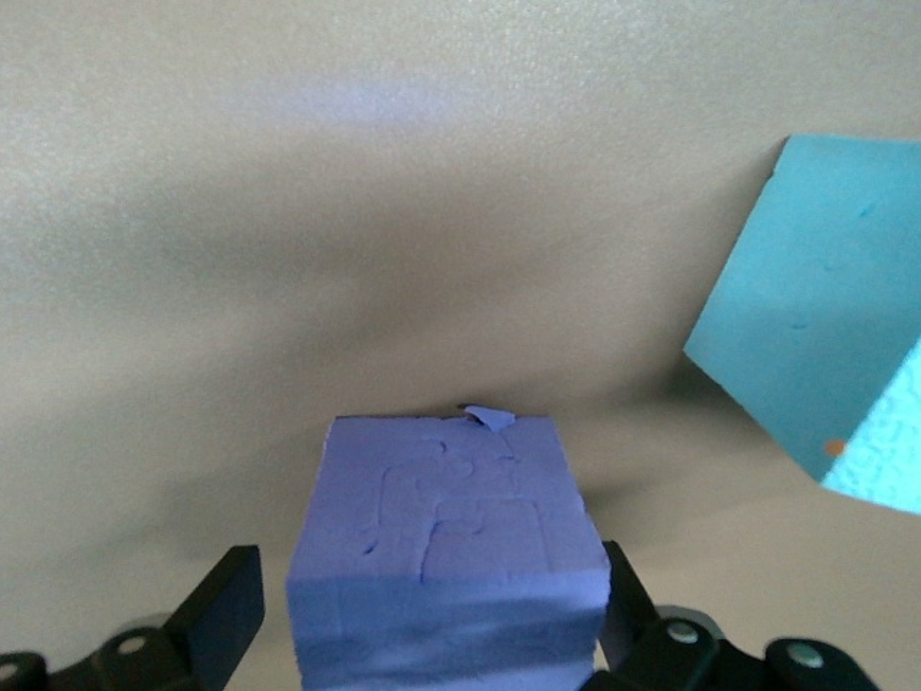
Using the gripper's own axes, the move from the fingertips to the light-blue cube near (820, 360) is 7.3 cm right, 6.5 cm up and 6.1 cm back.
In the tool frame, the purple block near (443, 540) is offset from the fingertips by 0.6 cm right, 2.8 cm up and 5.2 cm back.
